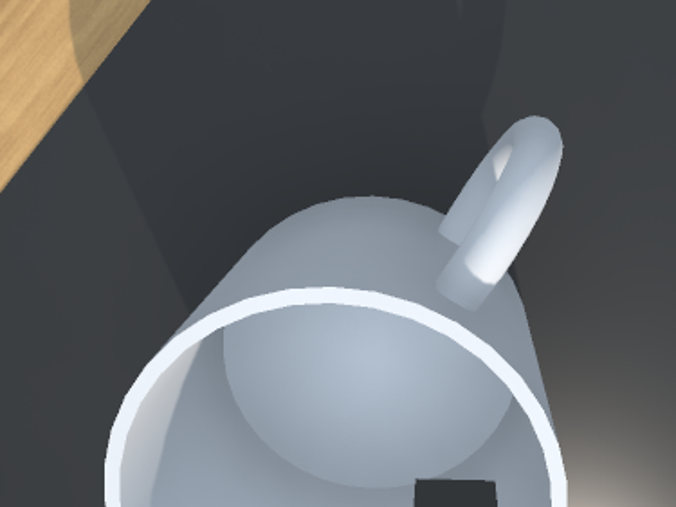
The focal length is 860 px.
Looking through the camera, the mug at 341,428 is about 0.245 metres away.
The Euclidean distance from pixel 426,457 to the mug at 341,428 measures 0.026 metres.
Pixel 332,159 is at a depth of 0.230 metres.
